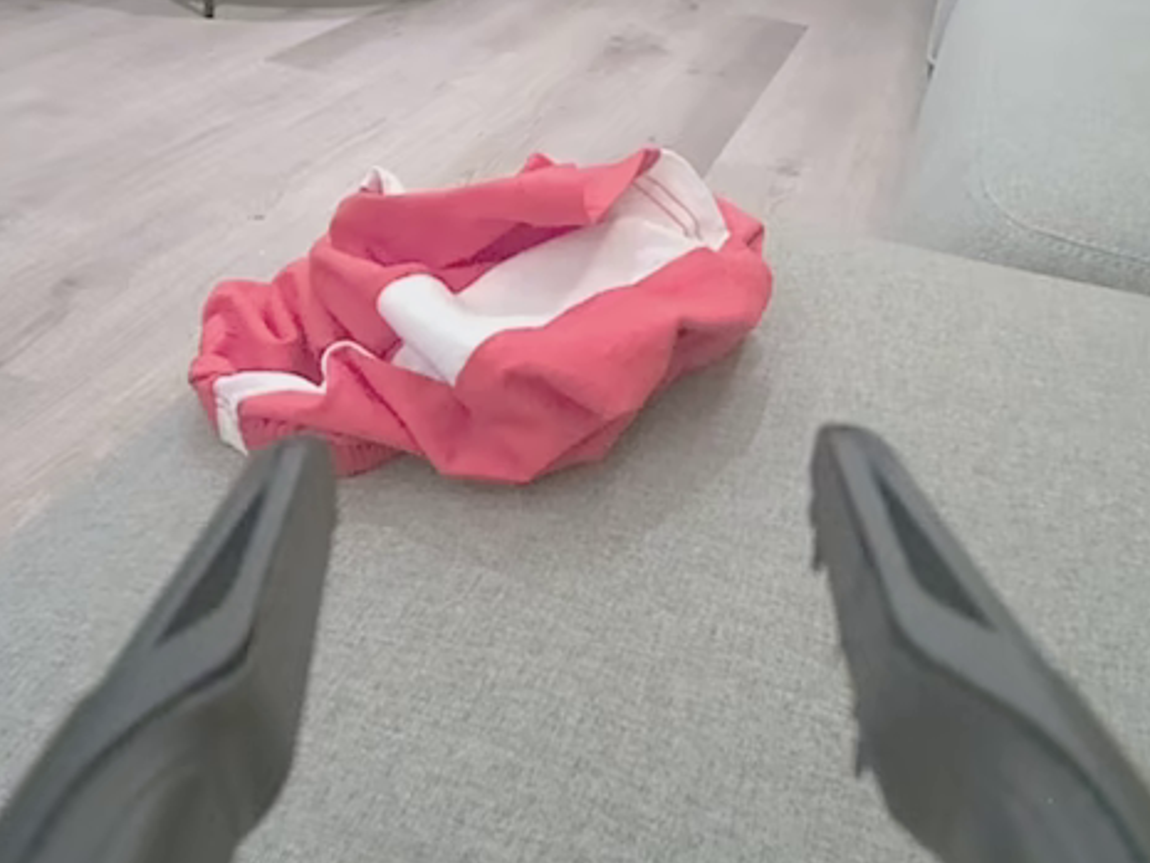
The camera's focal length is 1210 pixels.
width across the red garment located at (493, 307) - 0.090 m
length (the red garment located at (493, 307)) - 0.188 m
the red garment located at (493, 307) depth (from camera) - 0.357 m
